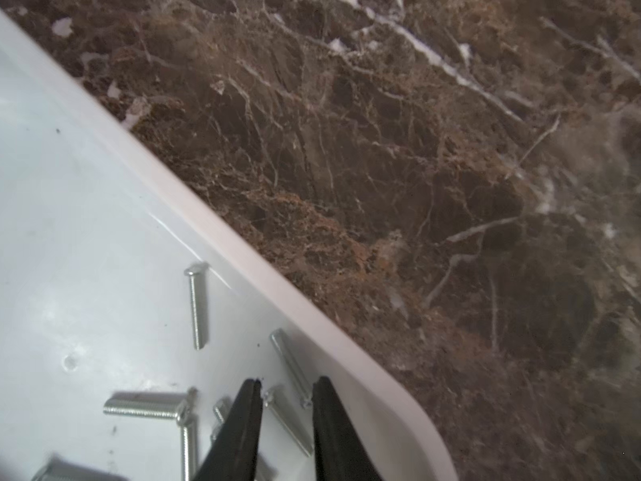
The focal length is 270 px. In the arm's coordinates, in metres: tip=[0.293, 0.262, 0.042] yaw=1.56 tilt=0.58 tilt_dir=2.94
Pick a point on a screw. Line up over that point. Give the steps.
Screw: pixel (271, 396)
Where the gripper would land: (277, 368)
Error right in the image ~ -0.003 m
Error up in the image ~ -0.011 m
Image right, in the arm's axes = (cos(yaw), sin(yaw)) = (cos(1.56), sin(1.56)) = (0.011, 1.000)
Image up, in the arm's axes = (-sin(yaw), cos(yaw)) = (-1.000, 0.011)
Move = error right * image right + error up * image up = -0.003 * (0.011, 1.000) + (-0.011) * (-1.000, 0.011) = (0.011, -0.003) m
Target = tip + move = (0.293, 0.262) + (0.011, -0.003) = (0.304, 0.259) m
Distance to move = sqrt(0.011**2 + (-0.003)**2) = 0.011 m
Lined up before moving (within 0.02 m)? 0.011 < 0.02, so yes
